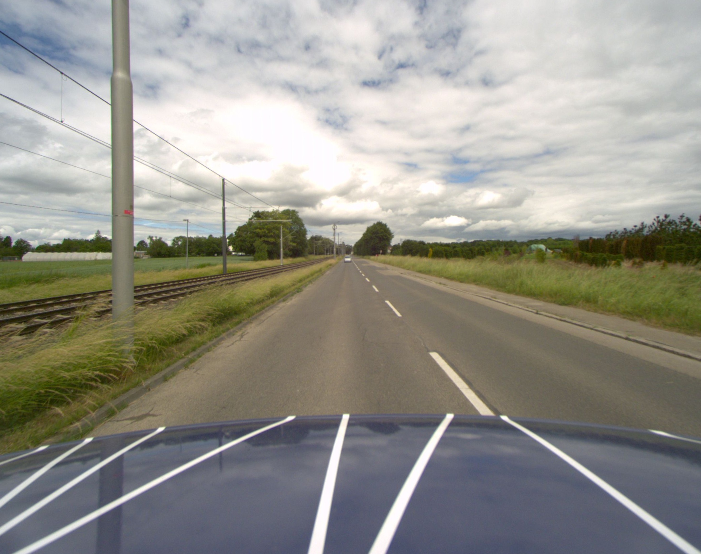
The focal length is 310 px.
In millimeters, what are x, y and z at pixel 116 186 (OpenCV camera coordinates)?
(-2902, -1117, 3719)

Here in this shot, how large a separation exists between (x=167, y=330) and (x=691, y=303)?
10.5 m

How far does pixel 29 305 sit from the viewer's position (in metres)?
11.7

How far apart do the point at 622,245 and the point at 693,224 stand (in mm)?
9862

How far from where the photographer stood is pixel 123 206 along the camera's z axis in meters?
3.81

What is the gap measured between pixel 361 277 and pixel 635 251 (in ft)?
104

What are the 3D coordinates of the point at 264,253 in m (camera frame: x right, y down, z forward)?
(-21.60, -5.90, 77.03)

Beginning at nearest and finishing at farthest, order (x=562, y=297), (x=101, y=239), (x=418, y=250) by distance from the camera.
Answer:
(x=101, y=239) → (x=562, y=297) → (x=418, y=250)

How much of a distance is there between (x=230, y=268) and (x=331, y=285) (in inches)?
1020

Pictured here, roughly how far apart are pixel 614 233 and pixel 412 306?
7049 centimetres

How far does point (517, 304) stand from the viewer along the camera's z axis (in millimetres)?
10287

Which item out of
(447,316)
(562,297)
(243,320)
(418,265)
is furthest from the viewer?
(418,265)

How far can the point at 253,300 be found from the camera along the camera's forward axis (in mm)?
8423

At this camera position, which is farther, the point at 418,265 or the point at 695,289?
the point at 418,265

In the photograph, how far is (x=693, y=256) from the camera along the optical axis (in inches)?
863

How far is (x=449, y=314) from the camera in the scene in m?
8.83

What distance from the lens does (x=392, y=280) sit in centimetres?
2106

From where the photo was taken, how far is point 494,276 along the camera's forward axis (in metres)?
17.0

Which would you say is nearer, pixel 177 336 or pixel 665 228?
pixel 177 336

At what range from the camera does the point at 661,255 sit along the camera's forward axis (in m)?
26.6

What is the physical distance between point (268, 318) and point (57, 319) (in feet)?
21.1

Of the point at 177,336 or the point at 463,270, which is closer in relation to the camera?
the point at 177,336

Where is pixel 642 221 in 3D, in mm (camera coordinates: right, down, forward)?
(40378, -7670, 42683)
